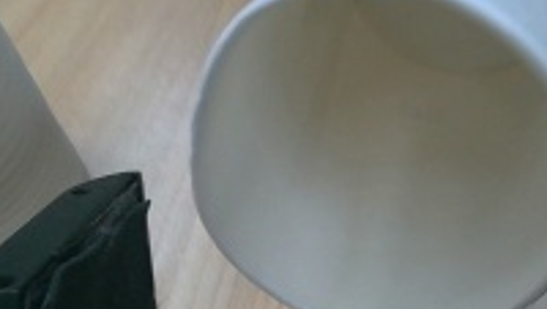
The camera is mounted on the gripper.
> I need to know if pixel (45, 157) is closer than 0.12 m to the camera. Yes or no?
no
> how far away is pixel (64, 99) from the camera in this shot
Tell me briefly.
I'd say 0.277 m.
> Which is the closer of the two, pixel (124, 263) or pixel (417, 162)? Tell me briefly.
It looks like pixel (124, 263) is nearer.
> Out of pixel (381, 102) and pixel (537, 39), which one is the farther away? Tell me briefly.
I think pixel (381, 102).
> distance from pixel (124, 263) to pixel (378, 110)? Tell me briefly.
0.074 m or so.
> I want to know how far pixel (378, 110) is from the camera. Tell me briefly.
Close to 0.143 m.
